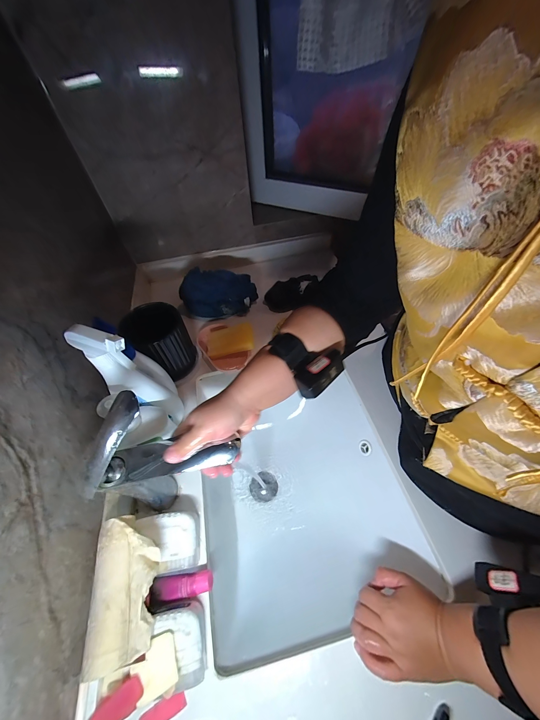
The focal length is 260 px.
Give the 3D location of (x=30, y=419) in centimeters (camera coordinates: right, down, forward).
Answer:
(-27.3, 6.8, 29.8)

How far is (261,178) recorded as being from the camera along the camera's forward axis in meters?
0.747

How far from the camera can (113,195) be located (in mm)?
597

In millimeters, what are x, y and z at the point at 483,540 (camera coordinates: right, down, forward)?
(306, 259, 374)

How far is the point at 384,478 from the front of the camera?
1.552 feet

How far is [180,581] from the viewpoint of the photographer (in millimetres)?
358

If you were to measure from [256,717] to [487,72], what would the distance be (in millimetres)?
593

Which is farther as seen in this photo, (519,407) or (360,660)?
(360,660)

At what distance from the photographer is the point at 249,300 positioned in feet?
2.192

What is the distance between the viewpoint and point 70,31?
47.4 cm

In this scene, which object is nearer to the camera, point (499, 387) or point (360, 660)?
point (499, 387)

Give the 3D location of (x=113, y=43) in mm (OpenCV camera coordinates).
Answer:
(-288, -581, 478)

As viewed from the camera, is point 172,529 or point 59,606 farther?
point 172,529

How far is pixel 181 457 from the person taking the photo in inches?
12.03

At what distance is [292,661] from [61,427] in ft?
1.359

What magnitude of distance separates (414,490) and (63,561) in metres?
0.491

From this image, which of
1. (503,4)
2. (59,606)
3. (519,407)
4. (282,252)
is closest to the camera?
(503,4)

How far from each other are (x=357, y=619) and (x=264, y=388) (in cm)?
31.9

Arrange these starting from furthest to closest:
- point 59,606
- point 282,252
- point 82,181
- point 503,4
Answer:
point 282,252, point 82,181, point 59,606, point 503,4

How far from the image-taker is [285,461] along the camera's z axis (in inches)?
23.56

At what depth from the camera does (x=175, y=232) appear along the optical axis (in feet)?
2.310

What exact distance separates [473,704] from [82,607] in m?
0.477

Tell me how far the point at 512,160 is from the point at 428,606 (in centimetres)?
44.8
